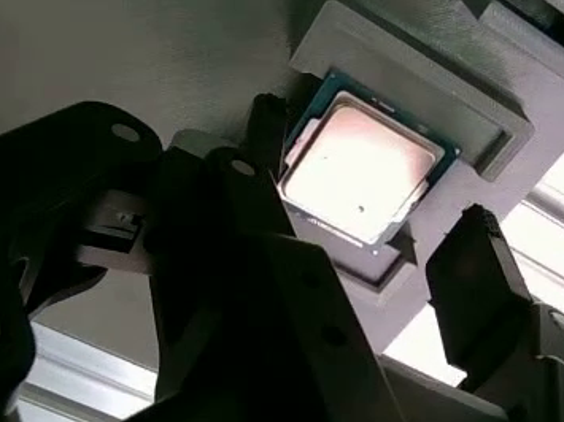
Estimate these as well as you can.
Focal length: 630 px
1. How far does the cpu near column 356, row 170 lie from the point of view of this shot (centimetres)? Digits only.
15.2
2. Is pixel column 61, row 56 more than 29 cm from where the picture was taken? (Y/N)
N.
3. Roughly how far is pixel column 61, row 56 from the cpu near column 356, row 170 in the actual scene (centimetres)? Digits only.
7.7
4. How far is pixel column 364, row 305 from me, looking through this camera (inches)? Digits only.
7.4
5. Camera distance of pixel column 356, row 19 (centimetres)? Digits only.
13.5
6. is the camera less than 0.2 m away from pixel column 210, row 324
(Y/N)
Y.
